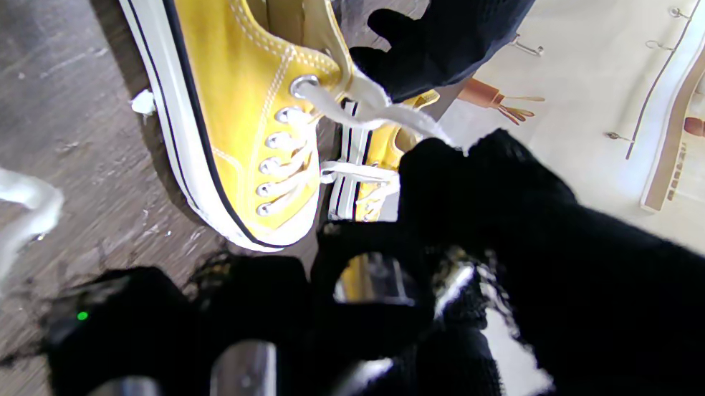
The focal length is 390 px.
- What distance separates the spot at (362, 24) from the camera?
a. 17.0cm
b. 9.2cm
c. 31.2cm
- c. 31.2cm
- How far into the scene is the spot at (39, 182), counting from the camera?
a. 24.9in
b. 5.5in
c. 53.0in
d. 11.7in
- b. 5.5in
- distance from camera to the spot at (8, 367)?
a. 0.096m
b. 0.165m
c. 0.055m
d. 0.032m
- b. 0.165m
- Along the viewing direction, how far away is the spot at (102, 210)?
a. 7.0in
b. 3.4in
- a. 7.0in
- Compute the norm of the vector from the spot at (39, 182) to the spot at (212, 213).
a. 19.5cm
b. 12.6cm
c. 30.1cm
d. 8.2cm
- d. 8.2cm
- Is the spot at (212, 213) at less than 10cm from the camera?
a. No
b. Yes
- a. No
